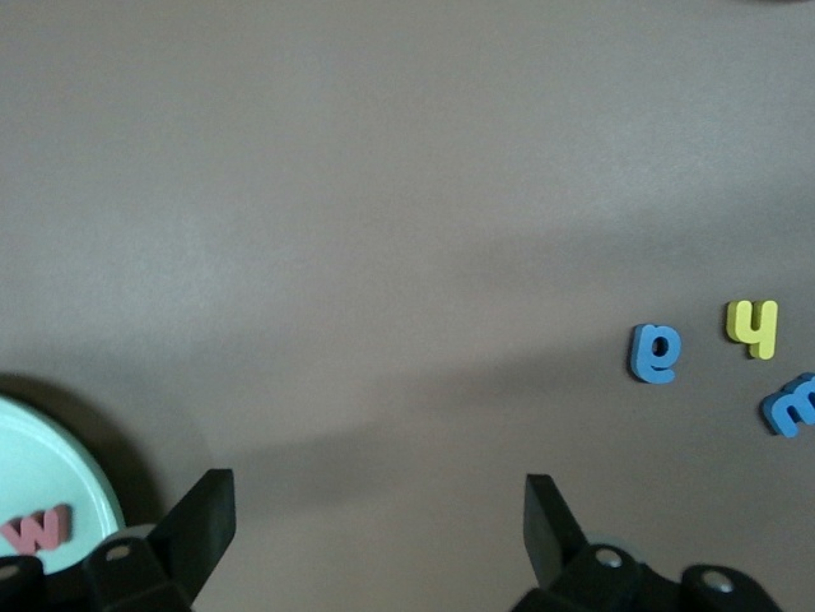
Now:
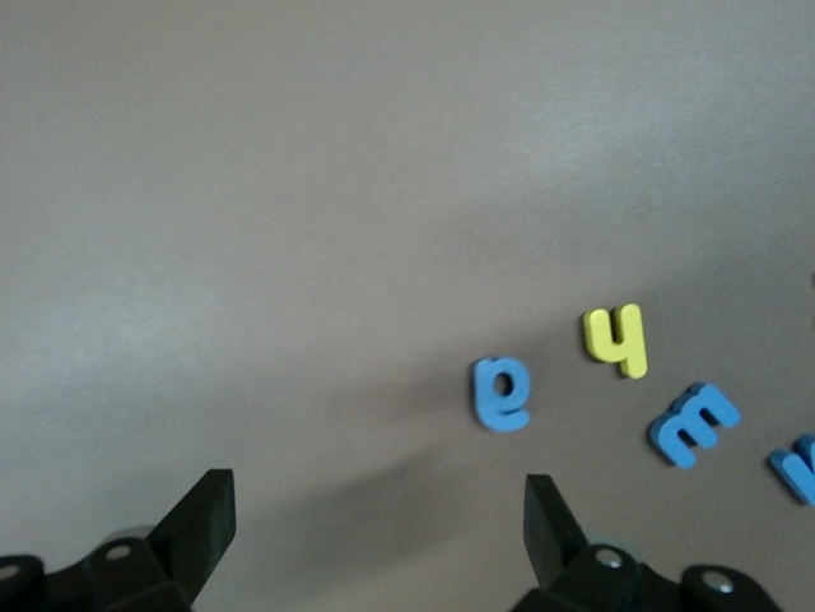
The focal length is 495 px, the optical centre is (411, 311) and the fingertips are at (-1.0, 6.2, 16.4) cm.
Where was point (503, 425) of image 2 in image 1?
[653, 378]
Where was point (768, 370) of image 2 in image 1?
out of view
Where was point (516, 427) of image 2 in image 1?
[663, 382]
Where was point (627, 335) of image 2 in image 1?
[762, 325]
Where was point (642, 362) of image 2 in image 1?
[771, 348]
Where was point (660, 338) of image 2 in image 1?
[788, 332]
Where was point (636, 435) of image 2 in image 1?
[751, 405]
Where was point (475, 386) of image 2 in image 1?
[635, 344]
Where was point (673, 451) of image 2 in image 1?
[780, 423]
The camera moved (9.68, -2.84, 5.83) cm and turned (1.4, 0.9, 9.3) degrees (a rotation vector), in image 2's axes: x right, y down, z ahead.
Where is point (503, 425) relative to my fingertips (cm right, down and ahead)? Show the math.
Match in image 1: (653, 378)
Lens distortion: small
With the camera's turn undone = (653, 378) rotated by (-1.4, -0.9, -9.3) degrees = (653, 351)
Parallax in x = 653 - 503 = 150 px
Pixels from centre = 653 - 411 = 242 px
Depth = (focal length * move right - pixels from centre * move ahead) / parallax = (495 * 9.68 - 242 * 5.83) / 150 = (4791.6 - 1410.86) / 150 = 3380.74 / 150 = 22.5 cm
Right of the camera = (x - centre x) * depth / focal length = (503 - 411) * 22.5 / 495 = 4.2 cm
Down from the camera = (y - centre y) * depth / focal length = (425 - 311) * 22.5 / 495 = 5.2 cm
From the fingertips = (right, down, depth) - fingertips = (4.2, 5.2, 22.5) - (-1.0, 6.2, 16.4) = (5.2, -1.0, 6.1) cm
Is that point where the fingertips would close? no
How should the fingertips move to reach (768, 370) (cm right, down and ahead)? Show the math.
Match in image 1: out of view, so can't triangulate
Depth by eye ~ 23.1 cm
Right of the camera ~ 16.9 cm
Down from the camera ~ 2.8 cm
From the fingertips = (right, down, depth) - fingertips = (16.9, 2.8, 23.1) - (-1.0, 6.2, 16.4) = (17.9, -3.4, 6.7) cm
Is that point where the fingertips would close? no
